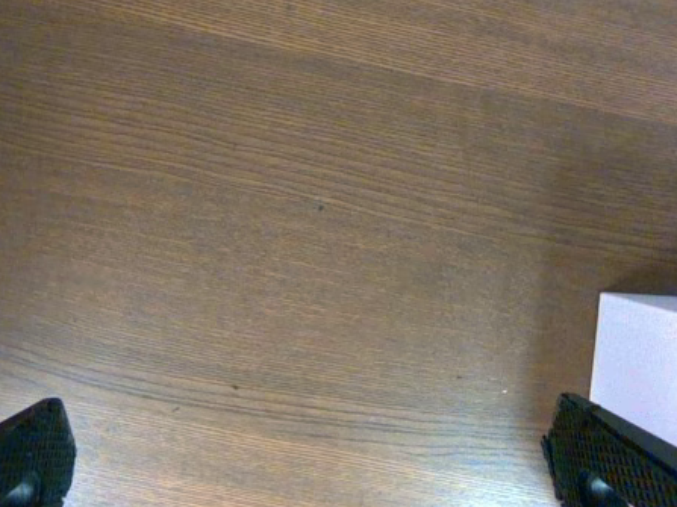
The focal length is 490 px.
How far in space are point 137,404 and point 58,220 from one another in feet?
0.479

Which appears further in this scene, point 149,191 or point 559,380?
point 559,380

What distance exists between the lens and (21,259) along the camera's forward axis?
1.126ft

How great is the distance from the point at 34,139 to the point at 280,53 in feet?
0.612

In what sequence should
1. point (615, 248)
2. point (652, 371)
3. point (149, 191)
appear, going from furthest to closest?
point (615, 248)
point (149, 191)
point (652, 371)

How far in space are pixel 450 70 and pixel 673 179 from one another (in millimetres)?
182

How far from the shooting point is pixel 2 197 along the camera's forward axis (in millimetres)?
340

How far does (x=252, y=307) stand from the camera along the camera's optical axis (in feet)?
1.166

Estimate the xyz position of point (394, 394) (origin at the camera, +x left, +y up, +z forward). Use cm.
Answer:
(-4.1, -10.4, 36.6)

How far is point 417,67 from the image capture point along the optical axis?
0.351 meters

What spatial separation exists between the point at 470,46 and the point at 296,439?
31.2 cm

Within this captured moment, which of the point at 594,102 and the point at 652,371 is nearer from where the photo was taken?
the point at 652,371

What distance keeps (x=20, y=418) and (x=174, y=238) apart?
279 mm

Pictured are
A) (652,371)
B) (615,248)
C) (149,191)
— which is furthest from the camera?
(615,248)

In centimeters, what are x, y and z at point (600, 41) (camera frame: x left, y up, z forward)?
(-18.7, 15.2, 35.7)

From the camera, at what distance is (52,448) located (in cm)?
8.6

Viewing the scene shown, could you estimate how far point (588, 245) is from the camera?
1.202ft

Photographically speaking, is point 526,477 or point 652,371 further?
point 526,477

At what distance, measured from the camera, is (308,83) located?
13.67 inches

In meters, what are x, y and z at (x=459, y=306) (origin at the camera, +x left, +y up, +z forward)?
(-0.088, -0.039, 0.364)

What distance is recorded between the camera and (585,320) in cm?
37.0

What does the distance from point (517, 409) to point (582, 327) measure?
3.04 inches

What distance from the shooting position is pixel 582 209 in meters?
0.364
